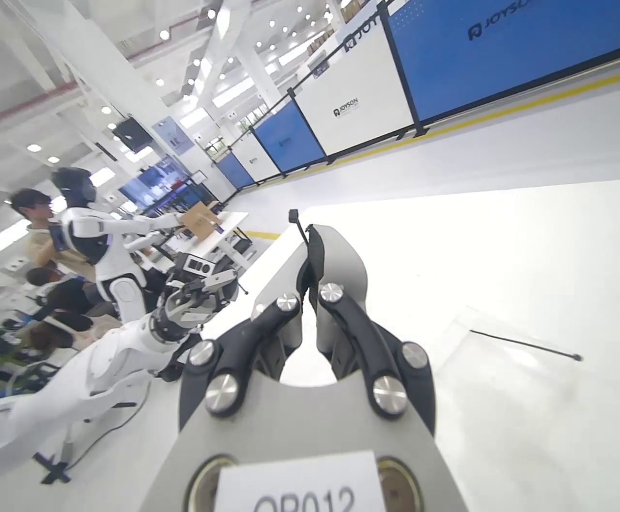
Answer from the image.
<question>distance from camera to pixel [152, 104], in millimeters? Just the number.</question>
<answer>3327</answer>
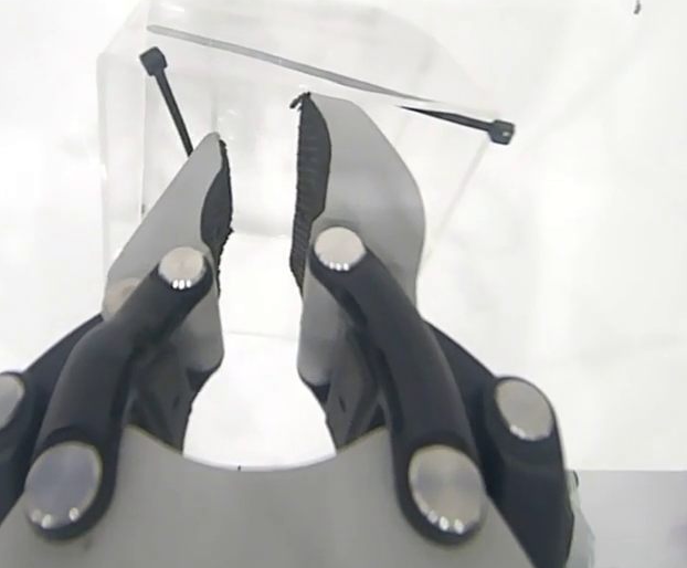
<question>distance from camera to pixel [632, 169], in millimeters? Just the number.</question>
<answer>189</answer>
